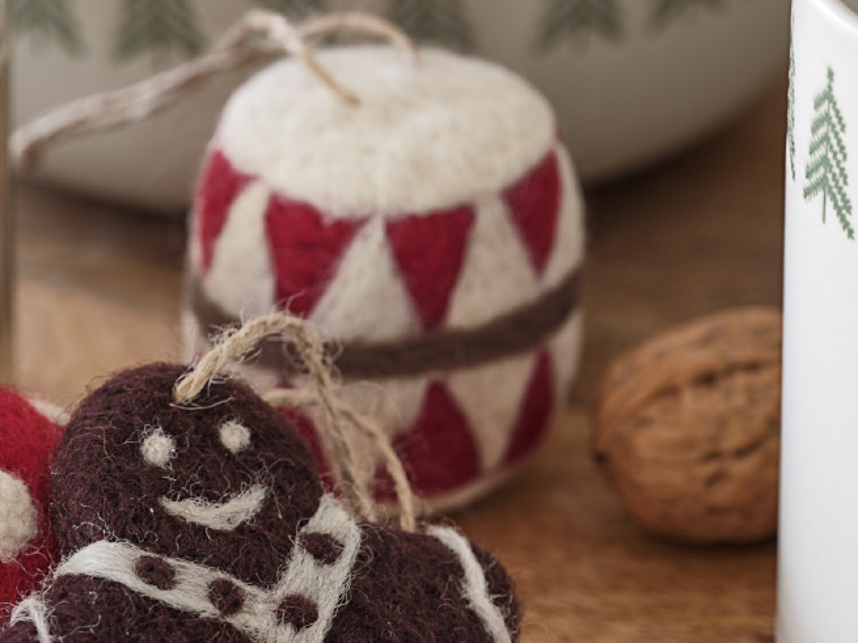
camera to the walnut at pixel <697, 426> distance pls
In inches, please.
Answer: 17.3
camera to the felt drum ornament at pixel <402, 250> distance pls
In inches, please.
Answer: 16.5
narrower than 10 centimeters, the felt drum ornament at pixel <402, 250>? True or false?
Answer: true
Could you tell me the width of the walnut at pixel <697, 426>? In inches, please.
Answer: 1.3
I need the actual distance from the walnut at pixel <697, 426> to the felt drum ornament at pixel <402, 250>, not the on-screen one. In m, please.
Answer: 0.054
